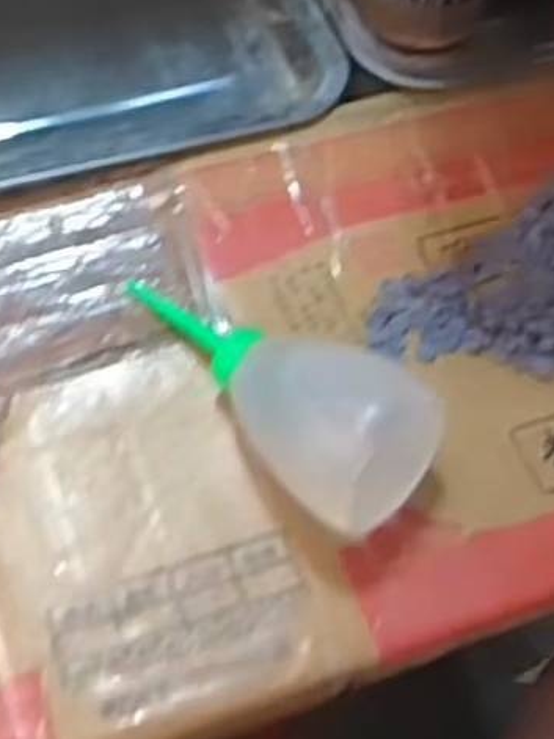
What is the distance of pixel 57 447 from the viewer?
1.372 ft

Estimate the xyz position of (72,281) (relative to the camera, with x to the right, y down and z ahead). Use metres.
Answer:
(-0.094, -0.040, 0.462)

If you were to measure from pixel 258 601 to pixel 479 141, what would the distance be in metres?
0.262

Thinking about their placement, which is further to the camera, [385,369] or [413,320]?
[413,320]

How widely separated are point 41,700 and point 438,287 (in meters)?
0.245

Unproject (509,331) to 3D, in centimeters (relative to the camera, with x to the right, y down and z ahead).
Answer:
(10.2, -1.7, 46.5)

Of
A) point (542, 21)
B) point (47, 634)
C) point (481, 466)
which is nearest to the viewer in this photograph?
point (47, 634)

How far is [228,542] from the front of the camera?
1.338 feet

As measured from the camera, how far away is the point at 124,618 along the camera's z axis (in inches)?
15.32

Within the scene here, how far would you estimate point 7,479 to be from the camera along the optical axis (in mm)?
409

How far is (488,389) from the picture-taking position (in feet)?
1.487

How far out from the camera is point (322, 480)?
38.2 cm

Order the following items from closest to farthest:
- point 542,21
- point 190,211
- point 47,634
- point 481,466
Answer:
point 47,634 → point 481,466 → point 190,211 → point 542,21

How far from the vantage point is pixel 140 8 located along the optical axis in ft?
1.804

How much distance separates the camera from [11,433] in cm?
42.0

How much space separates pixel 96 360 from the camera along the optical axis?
442 mm

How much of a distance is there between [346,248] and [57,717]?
0.241m

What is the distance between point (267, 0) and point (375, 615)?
13.56 inches

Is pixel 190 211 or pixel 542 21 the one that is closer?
pixel 190 211

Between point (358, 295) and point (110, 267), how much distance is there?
0.375 ft

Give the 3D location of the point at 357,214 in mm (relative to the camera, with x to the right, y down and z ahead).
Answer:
(38, -75, 492)

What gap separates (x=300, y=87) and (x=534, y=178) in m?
0.127

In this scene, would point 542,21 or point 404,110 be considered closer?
point 404,110
